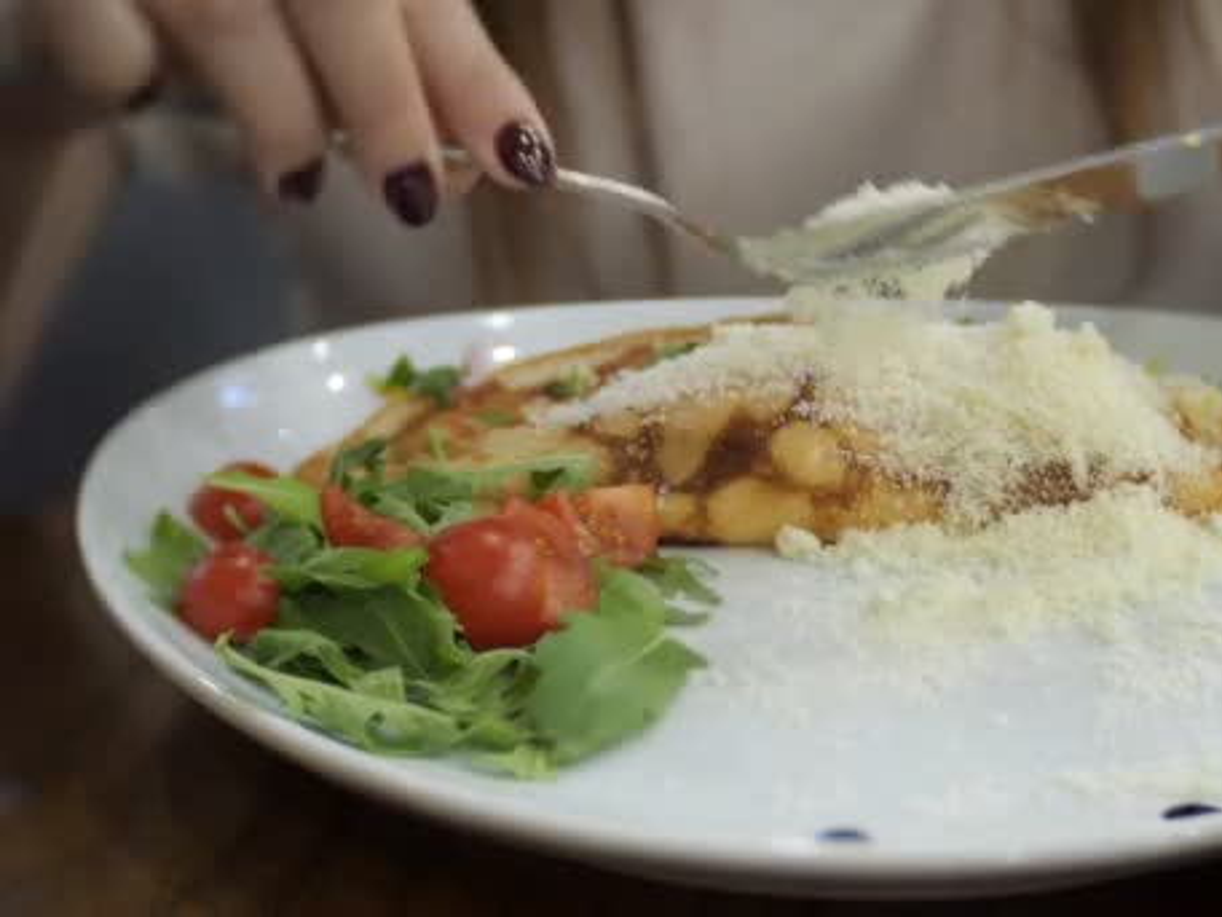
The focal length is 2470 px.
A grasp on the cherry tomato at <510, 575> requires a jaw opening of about 29 mm.
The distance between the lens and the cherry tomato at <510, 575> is 426 mm.
